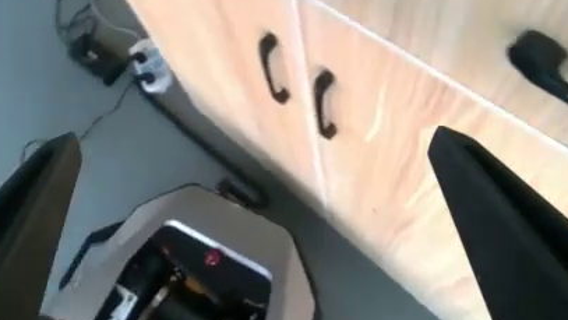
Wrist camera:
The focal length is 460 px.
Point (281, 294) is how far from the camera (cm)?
90.4 centimeters
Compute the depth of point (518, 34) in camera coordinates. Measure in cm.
22.5 centimeters
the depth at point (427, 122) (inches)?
13.7 inches
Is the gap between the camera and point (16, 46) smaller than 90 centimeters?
nope
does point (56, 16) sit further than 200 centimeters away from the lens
nope
